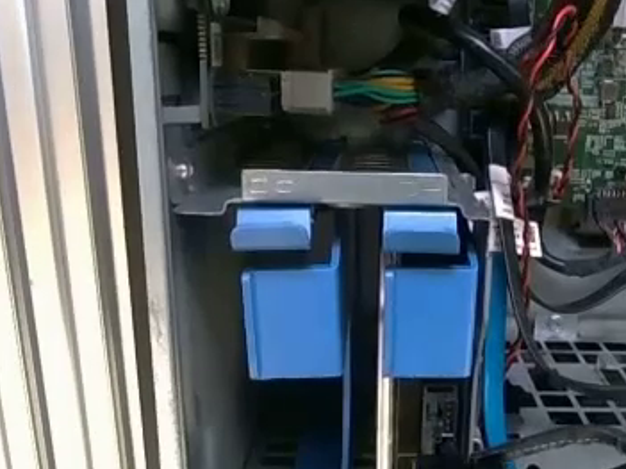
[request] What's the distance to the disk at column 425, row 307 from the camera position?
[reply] 157 mm
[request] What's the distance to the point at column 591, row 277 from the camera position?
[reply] 301 mm
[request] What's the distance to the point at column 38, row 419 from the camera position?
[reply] 346 mm
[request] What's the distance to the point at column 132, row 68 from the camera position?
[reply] 141 mm
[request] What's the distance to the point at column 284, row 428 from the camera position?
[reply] 275 mm
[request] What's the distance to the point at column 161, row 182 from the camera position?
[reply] 148 mm
